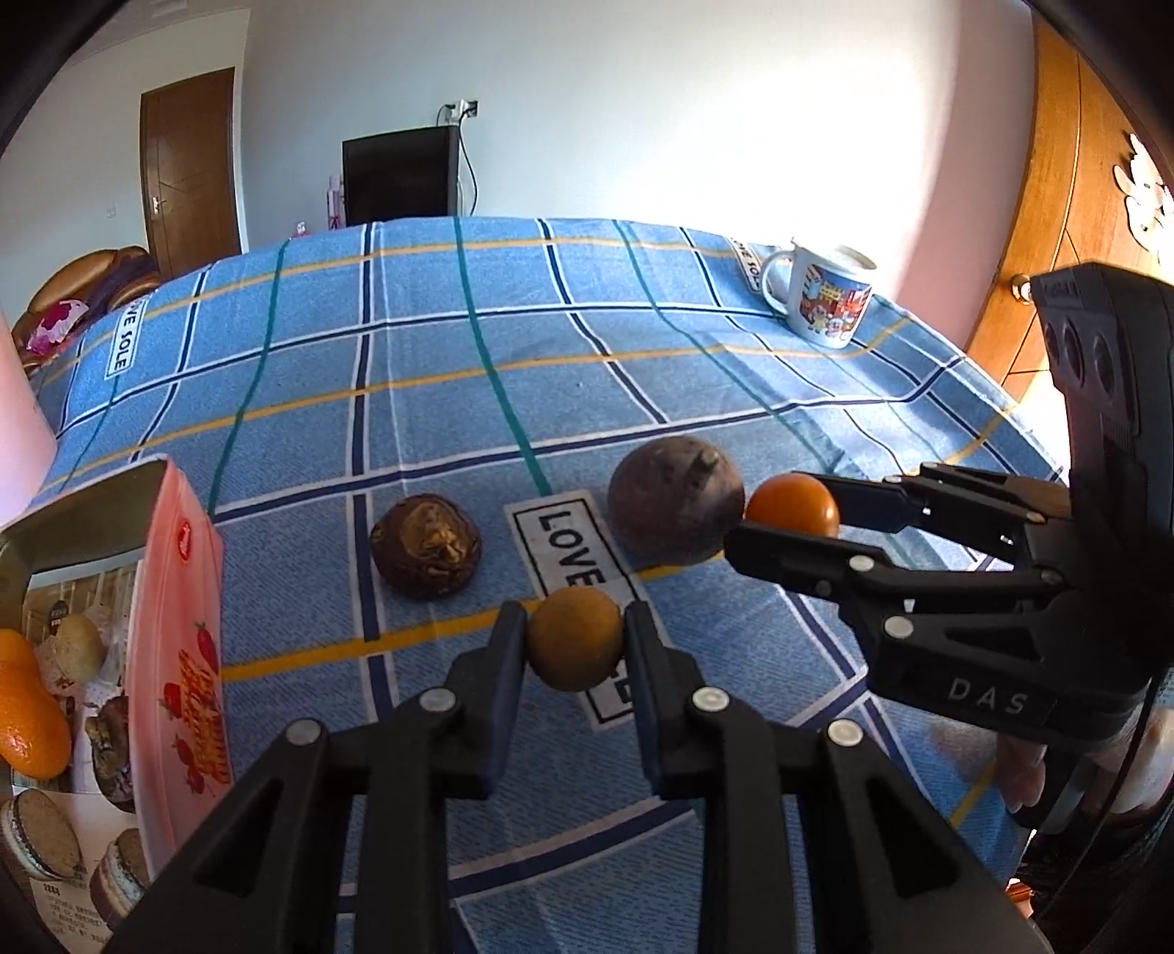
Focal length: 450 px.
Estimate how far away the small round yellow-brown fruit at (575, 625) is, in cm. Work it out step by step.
Physical size ~ 2.7 cm
Edge pixels: (573, 692), (577, 587)
Apparent size = sqrt((577 - 573)**2 + (692 - 587)**2) = 105 px
Distance from the camera = focal length * physical size / apparent size = 450 * 2.7 / 105 = 11.6 cm
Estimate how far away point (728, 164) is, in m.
0.87
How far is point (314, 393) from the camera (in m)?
0.23
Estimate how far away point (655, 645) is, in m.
0.10
